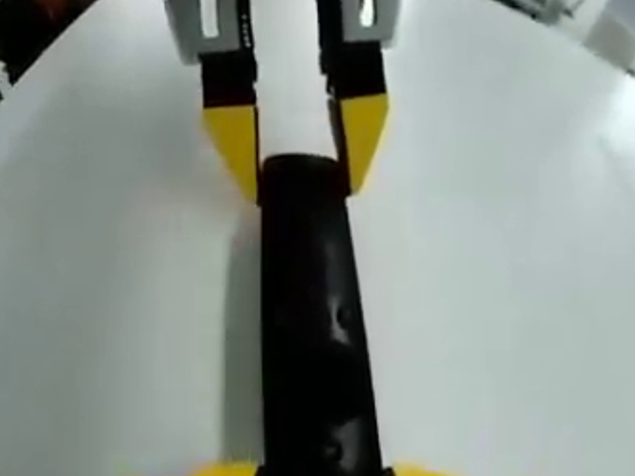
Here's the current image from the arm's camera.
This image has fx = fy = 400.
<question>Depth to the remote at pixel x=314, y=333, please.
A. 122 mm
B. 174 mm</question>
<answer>A</answer>
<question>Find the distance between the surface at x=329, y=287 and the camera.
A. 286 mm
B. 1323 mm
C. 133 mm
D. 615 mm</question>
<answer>C</answer>
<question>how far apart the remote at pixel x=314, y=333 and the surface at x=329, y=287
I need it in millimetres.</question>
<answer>17 mm</answer>
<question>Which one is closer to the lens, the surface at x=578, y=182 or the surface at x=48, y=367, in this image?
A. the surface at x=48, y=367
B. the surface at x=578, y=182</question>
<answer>A</answer>
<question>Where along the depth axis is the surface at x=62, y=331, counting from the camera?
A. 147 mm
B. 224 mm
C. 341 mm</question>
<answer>A</answer>
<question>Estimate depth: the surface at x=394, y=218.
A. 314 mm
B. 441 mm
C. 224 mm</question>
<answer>C</answer>
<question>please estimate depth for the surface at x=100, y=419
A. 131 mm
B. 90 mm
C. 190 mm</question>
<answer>A</answer>
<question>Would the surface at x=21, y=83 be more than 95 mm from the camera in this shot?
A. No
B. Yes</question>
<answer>B</answer>
